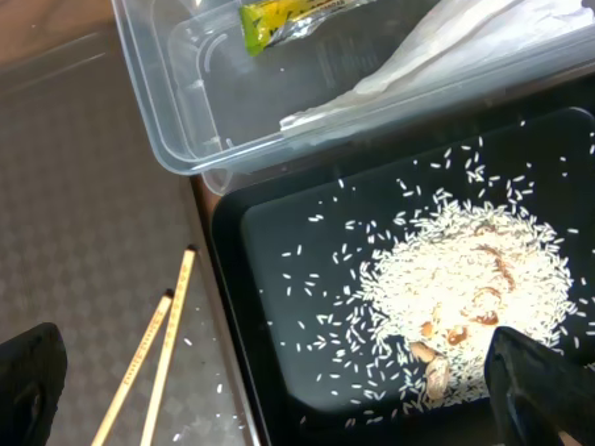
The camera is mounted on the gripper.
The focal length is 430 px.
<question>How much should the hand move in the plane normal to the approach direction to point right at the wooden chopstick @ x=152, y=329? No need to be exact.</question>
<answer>left by 9 cm / down by 15 cm</answer>
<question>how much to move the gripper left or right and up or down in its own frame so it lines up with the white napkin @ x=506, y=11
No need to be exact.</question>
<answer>right by 15 cm / up by 7 cm</answer>
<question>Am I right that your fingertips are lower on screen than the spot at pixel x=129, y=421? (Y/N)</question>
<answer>N</answer>
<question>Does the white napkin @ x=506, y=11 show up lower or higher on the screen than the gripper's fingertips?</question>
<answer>higher</answer>
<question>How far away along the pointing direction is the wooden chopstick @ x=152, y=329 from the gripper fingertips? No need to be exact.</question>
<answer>around 18 cm</answer>
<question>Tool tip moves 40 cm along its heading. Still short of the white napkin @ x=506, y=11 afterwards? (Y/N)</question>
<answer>N</answer>
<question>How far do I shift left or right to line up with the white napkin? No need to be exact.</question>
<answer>right by 15 cm</answer>
